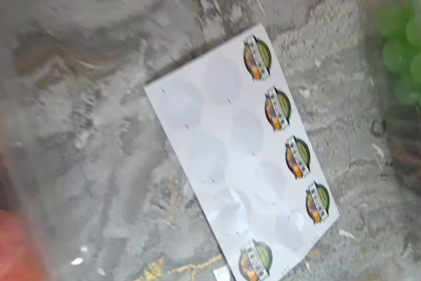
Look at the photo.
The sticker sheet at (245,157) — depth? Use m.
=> 0.226 meters
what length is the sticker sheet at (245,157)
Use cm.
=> 12.0 centimeters
